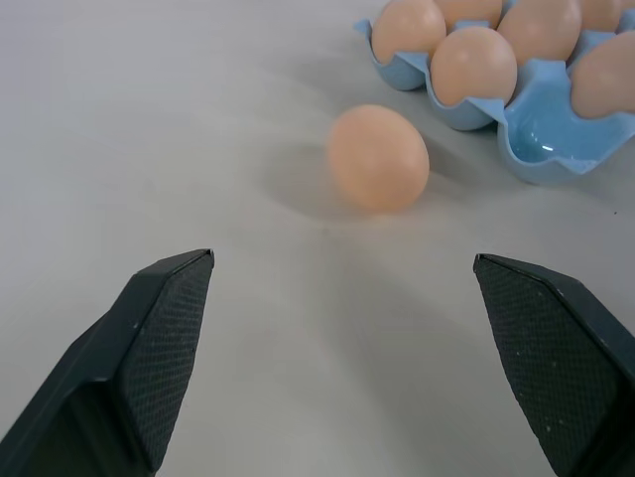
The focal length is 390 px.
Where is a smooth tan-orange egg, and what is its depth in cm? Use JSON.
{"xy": [411, 25], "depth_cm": 20.3}
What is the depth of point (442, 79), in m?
0.188
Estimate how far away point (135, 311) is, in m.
0.066
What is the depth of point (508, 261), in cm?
8.8
